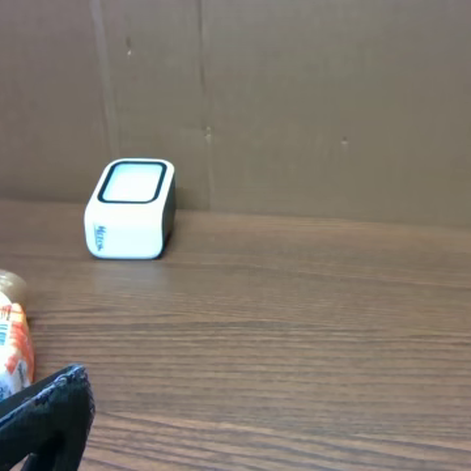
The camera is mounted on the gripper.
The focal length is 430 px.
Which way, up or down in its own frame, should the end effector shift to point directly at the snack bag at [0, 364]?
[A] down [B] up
A
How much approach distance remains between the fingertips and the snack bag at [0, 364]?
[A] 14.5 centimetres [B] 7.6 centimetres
A
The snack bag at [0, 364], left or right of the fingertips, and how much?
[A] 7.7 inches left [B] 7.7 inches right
A
